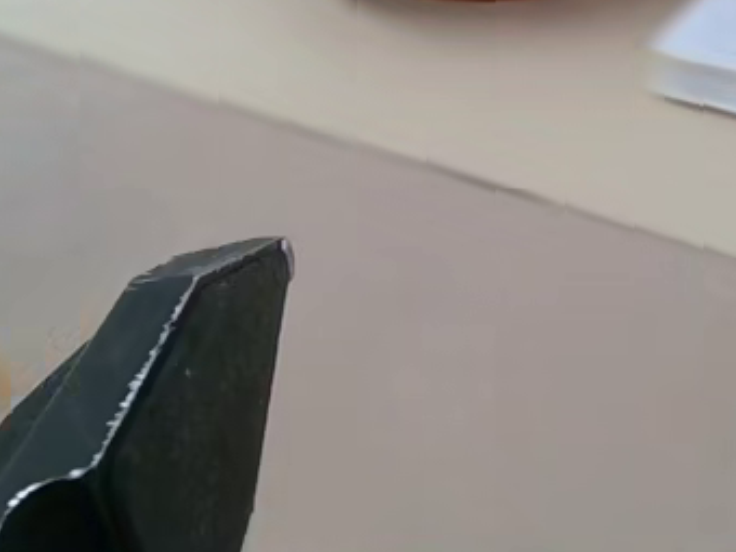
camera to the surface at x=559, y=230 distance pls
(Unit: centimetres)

32.1 cm

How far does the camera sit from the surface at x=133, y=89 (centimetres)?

47.4 cm

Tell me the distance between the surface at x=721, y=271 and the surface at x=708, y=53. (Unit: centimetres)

12.2 cm

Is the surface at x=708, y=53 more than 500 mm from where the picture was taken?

No

